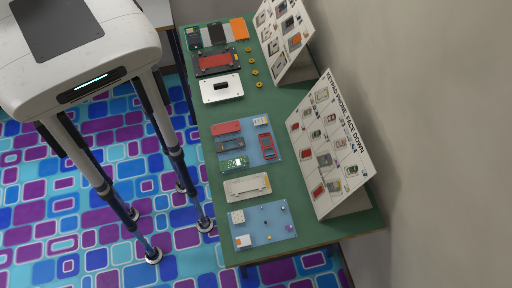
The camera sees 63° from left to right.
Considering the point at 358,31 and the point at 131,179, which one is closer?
the point at 358,31

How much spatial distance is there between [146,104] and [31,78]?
384mm

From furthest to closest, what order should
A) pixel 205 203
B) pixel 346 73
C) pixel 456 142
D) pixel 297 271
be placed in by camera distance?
pixel 205 203, pixel 297 271, pixel 346 73, pixel 456 142

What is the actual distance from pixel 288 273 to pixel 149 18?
144.3 centimetres

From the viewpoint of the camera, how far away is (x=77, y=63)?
1037mm

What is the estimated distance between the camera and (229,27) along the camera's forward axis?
192.0 cm

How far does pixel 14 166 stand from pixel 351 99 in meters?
2.154

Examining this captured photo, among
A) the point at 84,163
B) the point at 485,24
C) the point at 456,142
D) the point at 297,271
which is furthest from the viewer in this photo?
the point at 297,271

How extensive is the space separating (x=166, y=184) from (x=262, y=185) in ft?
3.769

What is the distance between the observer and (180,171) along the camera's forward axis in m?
1.752

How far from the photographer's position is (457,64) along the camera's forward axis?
827 millimetres

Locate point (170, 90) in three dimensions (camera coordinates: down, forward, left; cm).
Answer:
(-36.7, 285.2, 58.7)

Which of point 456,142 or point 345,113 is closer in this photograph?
point 456,142

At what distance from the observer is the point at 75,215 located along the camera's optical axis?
2.372 m

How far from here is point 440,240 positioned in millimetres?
1057

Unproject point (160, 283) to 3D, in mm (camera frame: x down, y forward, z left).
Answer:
(719, 2142, 492)

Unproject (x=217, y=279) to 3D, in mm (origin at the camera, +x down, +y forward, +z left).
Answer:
(698, 2140, 198)

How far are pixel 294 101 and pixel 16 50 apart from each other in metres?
0.980

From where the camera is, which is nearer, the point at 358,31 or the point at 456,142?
the point at 456,142

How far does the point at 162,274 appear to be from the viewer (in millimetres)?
2167

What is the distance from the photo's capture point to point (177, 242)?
2.258 meters

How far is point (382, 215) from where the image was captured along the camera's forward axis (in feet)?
4.694

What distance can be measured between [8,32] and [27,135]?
1.798 meters
